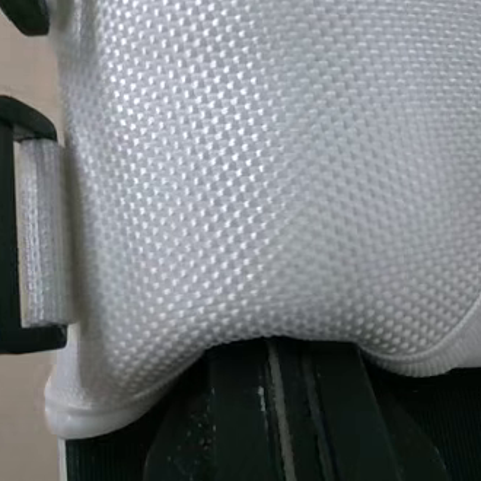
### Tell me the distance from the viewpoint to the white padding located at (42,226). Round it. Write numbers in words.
Eight centimetres

